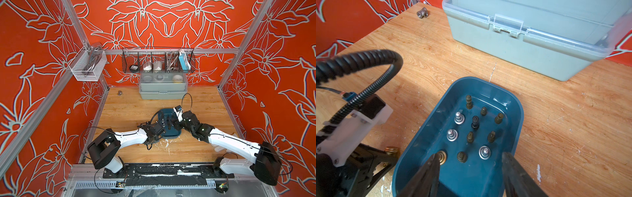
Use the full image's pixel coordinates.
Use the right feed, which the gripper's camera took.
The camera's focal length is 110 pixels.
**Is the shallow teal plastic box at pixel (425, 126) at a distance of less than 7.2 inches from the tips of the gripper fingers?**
yes

